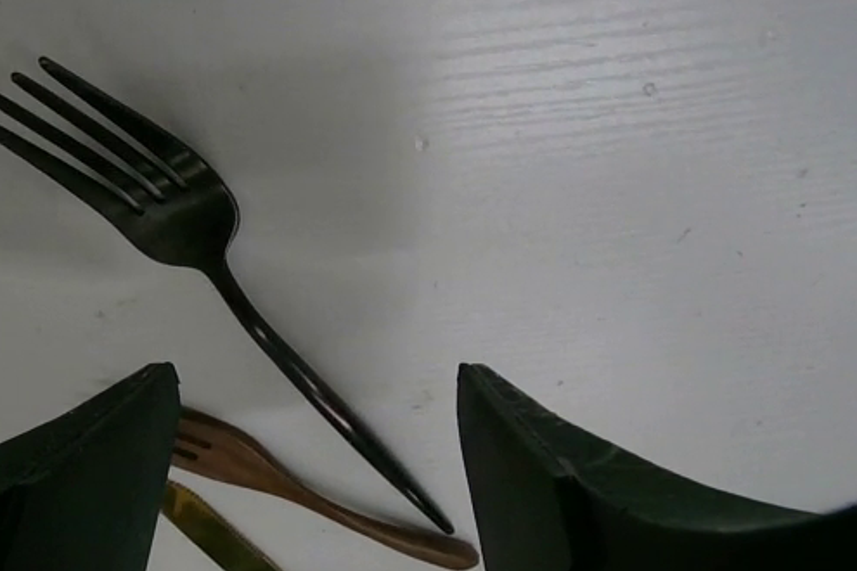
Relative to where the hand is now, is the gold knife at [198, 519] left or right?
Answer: Left
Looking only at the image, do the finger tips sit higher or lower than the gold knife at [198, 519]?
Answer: Higher
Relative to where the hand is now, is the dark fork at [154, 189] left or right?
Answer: Left
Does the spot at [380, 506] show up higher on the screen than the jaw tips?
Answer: No
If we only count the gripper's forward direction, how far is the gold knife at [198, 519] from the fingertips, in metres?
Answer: About 0.008 metres
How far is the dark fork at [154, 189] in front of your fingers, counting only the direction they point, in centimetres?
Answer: About 2.8 centimetres
